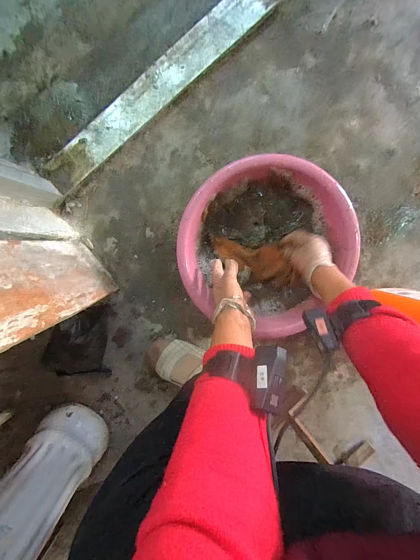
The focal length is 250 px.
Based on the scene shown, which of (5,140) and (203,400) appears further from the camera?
(5,140)

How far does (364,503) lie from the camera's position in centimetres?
30.7

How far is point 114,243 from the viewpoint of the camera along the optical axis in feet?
1.859

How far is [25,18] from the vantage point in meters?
0.511

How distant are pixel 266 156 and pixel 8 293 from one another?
458 millimetres

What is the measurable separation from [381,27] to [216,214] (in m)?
0.496

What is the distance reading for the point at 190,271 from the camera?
19.33 inches

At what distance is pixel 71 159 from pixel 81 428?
625 millimetres

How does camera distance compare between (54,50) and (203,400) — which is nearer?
(203,400)

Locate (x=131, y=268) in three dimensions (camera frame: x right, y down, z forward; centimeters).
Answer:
(-18.4, -2.7, 57.7)

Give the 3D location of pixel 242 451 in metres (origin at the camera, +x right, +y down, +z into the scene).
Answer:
(0.030, 0.159, 0.228)

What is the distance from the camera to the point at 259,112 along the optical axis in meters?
0.529

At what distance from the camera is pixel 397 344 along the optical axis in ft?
0.940

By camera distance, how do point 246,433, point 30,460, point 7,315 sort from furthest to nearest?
point 30,460 → point 7,315 → point 246,433

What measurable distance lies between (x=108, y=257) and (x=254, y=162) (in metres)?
0.376

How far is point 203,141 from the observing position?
538mm

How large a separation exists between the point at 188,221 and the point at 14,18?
0.568 m

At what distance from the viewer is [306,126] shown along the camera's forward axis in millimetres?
528

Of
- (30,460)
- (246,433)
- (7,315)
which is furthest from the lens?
(30,460)

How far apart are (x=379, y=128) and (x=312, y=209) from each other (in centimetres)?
23.5

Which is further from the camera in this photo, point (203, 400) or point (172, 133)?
point (172, 133)

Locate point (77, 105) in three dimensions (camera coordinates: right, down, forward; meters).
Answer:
(-0.284, -0.372, 0.525)

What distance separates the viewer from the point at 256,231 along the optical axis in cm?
54.8
